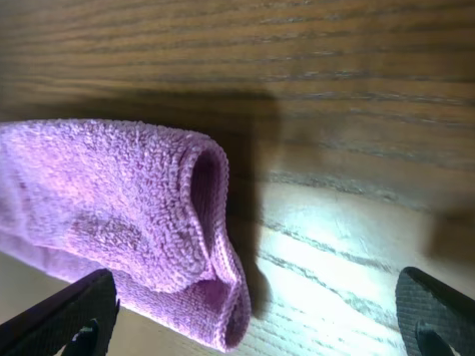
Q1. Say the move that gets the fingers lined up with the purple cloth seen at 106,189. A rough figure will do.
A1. Move the gripper 7 cm left and 0 cm up.

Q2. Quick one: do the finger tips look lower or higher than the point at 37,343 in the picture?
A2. The finger tips are higher in the picture.

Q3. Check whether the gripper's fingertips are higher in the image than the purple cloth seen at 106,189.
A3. No.

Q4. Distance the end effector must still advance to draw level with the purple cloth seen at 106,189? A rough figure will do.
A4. 6 cm along the approach axis.

